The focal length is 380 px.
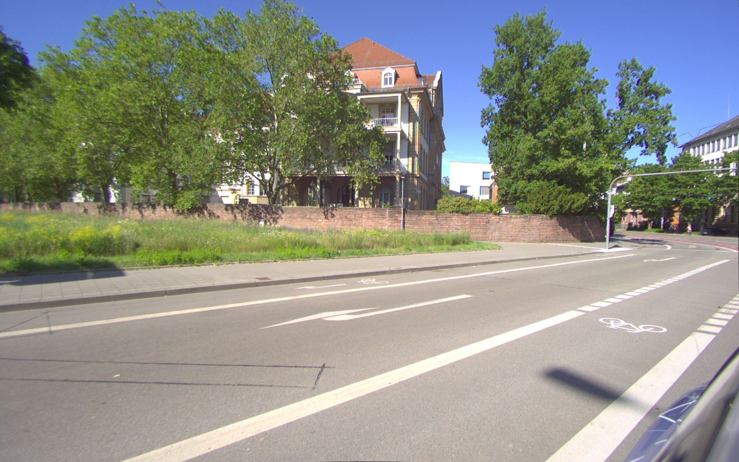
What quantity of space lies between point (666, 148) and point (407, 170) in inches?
894

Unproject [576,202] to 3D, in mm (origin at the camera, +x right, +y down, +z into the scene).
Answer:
(17471, -1893, 31485)

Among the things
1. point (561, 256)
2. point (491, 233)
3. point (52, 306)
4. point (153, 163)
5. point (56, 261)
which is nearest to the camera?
point (52, 306)

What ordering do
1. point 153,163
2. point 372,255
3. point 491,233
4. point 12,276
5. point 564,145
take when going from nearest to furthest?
point 12,276, point 372,255, point 491,233, point 564,145, point 153,163

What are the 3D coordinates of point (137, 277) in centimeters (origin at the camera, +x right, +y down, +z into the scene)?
(-530, 115, 891)

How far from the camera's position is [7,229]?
39.1 feet

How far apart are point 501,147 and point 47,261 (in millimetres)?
38364

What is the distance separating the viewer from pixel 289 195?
151 feet

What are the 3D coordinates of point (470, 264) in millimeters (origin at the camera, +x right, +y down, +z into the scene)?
(4156, 1428, 15038)

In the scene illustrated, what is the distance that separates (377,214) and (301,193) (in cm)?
1806

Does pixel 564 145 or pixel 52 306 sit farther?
pixel 564 145

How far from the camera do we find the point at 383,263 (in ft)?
44.2

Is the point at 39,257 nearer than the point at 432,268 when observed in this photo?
Yes

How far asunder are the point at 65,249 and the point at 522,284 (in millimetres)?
12142

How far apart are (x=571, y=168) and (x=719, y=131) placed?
70679 mm

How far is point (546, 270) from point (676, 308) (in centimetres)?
605

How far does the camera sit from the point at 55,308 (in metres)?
6.57

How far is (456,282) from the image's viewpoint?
10371mm

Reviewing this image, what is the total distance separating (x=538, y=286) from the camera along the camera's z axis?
9.79 metres

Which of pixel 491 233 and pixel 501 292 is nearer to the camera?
pixel 501 292

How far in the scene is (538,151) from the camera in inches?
1543

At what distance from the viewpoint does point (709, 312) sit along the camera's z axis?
6943 millimetres

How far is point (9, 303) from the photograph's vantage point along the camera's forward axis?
6489mm
